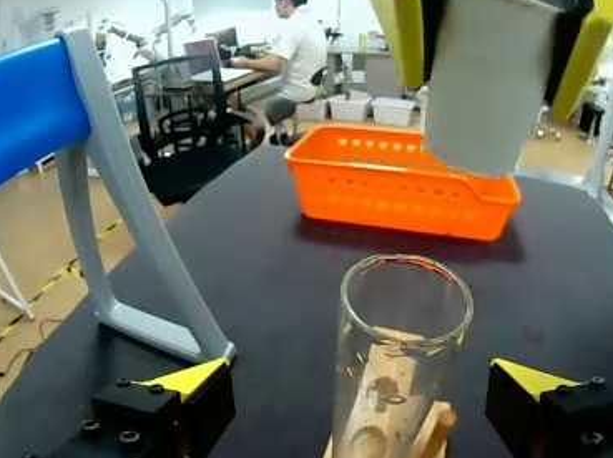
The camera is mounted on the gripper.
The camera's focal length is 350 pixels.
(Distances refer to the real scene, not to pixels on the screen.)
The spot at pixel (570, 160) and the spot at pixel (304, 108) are 285.8cm apart.
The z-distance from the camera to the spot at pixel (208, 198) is 54.1cm.
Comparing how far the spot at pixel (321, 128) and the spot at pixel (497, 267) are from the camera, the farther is the spot at pixel (321, 128).
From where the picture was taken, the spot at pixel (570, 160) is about 272.9cm away.
